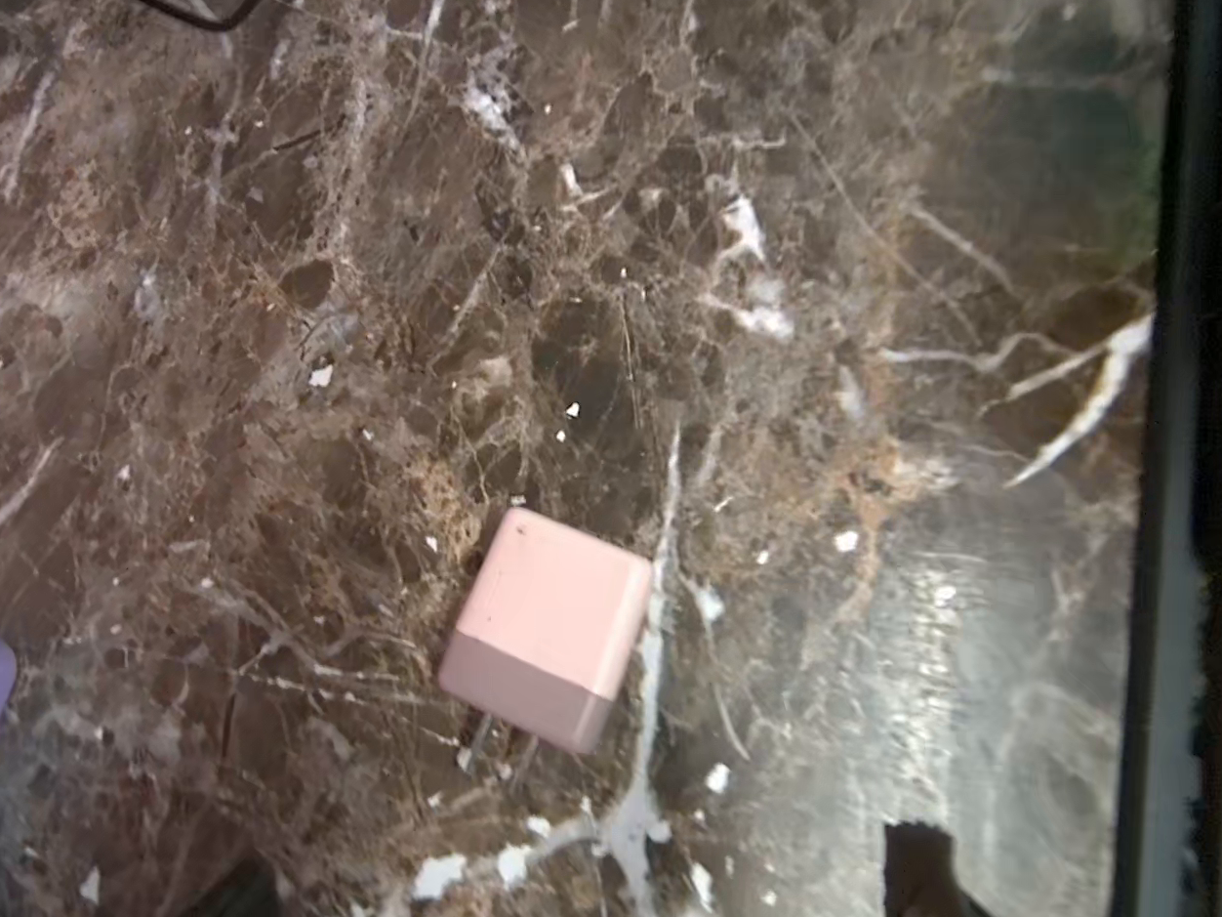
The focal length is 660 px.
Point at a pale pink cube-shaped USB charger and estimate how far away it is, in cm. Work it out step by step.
Location: (548, 629)
Opposite edges: (468, 596), (627, 663)
Size in the image = sqrt((627 - 468)^2 + (663 - 596)^2) = 173 px
Actual size ≈ 4.1 cm
Depth = focal length * actual size / size in the image = 660 * 4.1 / 173 = 15.6 cm
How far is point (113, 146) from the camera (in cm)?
22.9
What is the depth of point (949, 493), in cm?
17.6
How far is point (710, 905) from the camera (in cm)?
16.5
